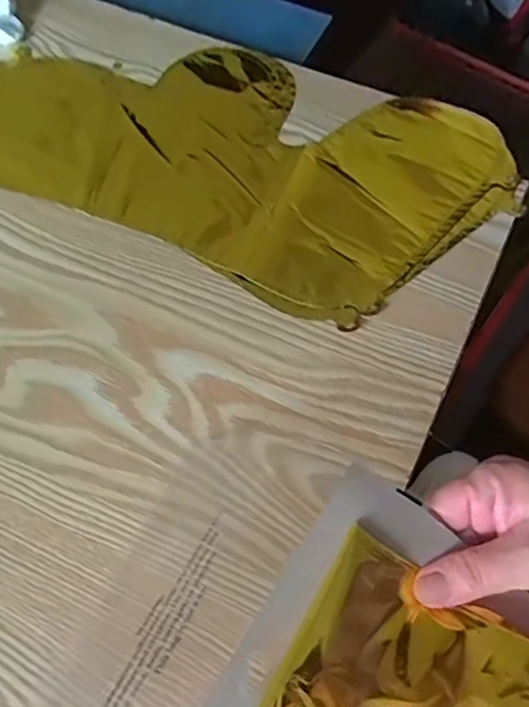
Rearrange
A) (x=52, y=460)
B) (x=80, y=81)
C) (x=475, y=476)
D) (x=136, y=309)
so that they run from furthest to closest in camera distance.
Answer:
(x=80, y=81)
(x=136, y=309)
(x=52, y=460)
(x=475, y=476)

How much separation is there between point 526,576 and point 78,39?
20.82 inches

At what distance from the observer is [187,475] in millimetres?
350

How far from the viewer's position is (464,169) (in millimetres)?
464

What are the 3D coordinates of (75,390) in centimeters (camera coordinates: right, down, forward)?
(-11.6, 2.4, 37.9)

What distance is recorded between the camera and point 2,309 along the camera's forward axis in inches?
16.20

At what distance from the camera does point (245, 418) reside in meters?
0.37

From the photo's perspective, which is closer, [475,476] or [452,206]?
[475,476]

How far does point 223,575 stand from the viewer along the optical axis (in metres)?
0.32

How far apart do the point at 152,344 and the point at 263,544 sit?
0.483 ft

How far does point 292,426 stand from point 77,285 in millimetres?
176

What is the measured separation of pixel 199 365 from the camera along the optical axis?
0.39 m

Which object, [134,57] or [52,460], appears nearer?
[52,460]

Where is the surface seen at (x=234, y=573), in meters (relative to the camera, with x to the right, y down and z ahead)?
(-0.016, 0.120, 0.320)

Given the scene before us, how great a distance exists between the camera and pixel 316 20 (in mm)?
588

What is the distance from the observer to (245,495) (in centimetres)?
34.2

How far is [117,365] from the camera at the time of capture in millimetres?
389

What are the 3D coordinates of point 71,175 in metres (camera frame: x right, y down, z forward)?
(-0.140, -0.127, 0.472)

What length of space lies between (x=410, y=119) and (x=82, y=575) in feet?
1.31

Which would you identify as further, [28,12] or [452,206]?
[28,12]

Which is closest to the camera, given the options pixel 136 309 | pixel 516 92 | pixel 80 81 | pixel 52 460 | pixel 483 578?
pixel 483 578

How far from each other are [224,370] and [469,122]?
0.918 feet

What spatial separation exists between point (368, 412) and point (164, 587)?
155 millimetres
